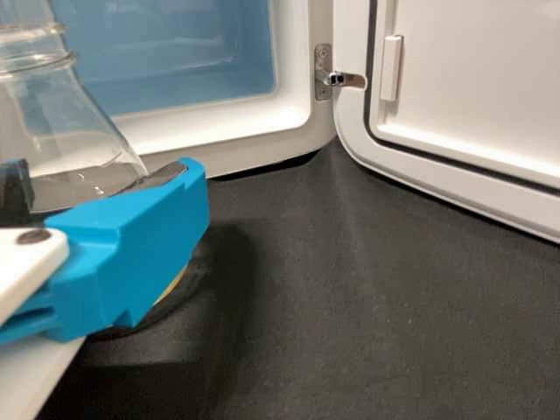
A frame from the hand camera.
Prompt: How far does the camera sit from point <188, 370>? In centimetres, please. Digits only.
Response: 15.2

Prompt: I'd like the distance from the camera to point <234, 392>. In centimetres, please. Digits only.
Response: 14.3

Prompt: Is the small metal hinge nearer the camera than point <205, 93> is? Answer yes or no. If something is missing from the image, reply 'skip'.
Response: Yes.

